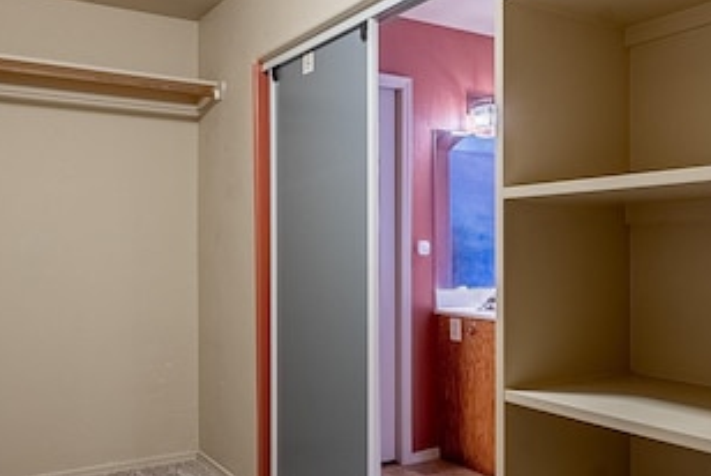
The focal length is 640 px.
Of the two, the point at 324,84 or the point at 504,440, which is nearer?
the point at 504,440

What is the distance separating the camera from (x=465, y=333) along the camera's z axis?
3516 millimetres

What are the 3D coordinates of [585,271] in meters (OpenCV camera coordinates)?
(0.47, 0.07, 1.40)

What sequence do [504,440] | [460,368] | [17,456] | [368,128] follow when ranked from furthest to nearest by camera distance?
[460,368]
[17,456]
[368,128]
[504,440]

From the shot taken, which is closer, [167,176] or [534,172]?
[534,172]

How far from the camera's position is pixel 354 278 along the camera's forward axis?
7.76ft

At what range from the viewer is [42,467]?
2.94 meters

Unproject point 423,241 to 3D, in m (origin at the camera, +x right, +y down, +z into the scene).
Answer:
(0.36, 0.02, 3.67)

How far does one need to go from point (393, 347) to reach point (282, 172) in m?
1.27

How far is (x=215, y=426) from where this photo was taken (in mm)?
3222

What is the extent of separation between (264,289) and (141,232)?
0.87m

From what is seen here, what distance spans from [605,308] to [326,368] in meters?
1.30

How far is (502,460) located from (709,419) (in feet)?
1.18

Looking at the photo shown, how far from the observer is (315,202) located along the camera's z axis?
2.57 metres

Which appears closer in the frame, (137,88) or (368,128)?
(368,128)

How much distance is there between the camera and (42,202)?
9.75 feet

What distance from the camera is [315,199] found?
2.57 m

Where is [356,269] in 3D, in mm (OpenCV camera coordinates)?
(-8, 115, 2354)

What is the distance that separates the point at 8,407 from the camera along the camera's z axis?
2.86 metres

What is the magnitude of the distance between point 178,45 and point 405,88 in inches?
49.5

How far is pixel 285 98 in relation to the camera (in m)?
2.78

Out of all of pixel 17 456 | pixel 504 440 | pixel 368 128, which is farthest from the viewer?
pixel 17 456

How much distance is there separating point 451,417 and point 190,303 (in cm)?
157
